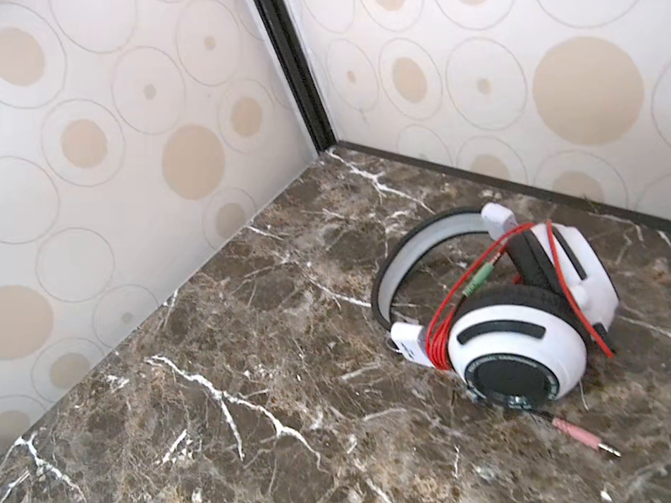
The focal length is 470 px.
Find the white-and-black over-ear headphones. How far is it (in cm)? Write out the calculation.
Pixel: (514, 337)
Endpoints: (462, 378), (542, 223)
Size in the image = √((542 − 462)² + (378 − 223)²) = 174 px
Actual size ≈ 13.4 cm
Depth = focal length × actual size / size in the image = 470 × 13.4 / 174 = 36.2 cm
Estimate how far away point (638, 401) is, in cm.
36.3
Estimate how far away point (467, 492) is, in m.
0.371
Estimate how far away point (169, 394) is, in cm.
57.7
